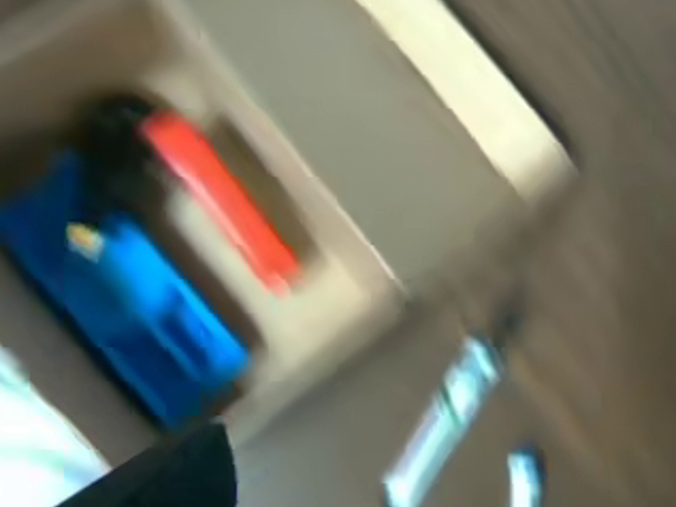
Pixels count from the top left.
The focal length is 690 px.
Prompt: I'd like the distance from the camera to pixel (x=355, y=86). [cm]
Response: 36.7

Prompt: What depth would a depth sensor at the camera report for pixel (x=557, y=316)? [cm]
Response: 40.7

Prompt: Estimate the distance between the camera and pixel (x=367, y=344). [cm]
Response: 40.4

Prompt: I want to know how far pixel (x=478, y=207) is from the camera. [cm]
Response: 37.0

Prompt: Less than 92cm between the lens and pixel (x=71, y=450)?
Response: Yes

Prompt: what is distance of pixel (x=295, y=222) to the camera
[cm]
Response: 41.1

